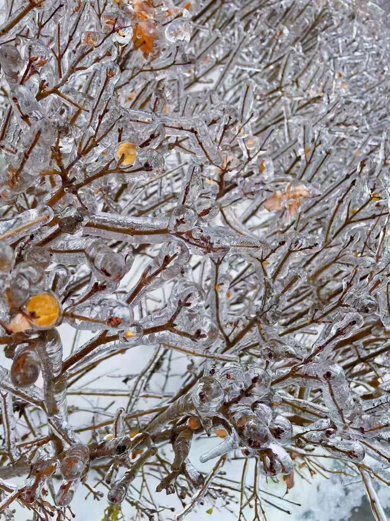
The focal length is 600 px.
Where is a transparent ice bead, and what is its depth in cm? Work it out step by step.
Pixel: (106, 262)
Edges: (87, 247), (124, 275)
Span in pixels = sqrt((124 - 87)^2 + (275 - 247)^2) = 46 px
Actual span: about 2.6 cm
Distance from the camera = focal length * actual span / span in pixels = 600 * 2.6 / 46 = 33.9 cm
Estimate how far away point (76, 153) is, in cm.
39.7
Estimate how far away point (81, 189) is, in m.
0.395
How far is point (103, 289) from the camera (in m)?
0.362
